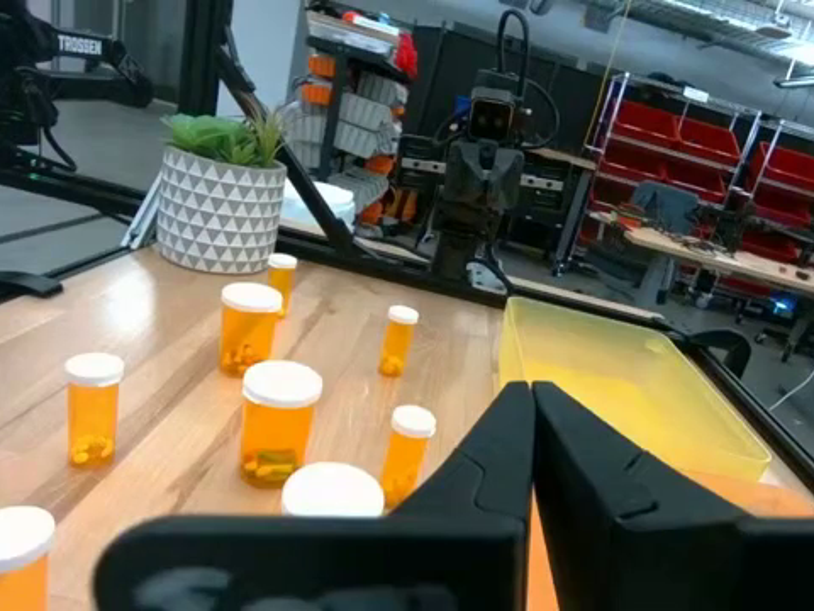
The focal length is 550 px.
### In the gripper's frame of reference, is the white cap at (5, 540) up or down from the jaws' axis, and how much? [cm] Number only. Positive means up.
-8.7

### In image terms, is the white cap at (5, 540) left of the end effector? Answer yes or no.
yes

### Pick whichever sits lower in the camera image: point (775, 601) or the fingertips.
point (775, 601)

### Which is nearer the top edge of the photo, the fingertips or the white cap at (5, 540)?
the fingertips

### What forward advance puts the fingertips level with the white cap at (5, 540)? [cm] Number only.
5.3

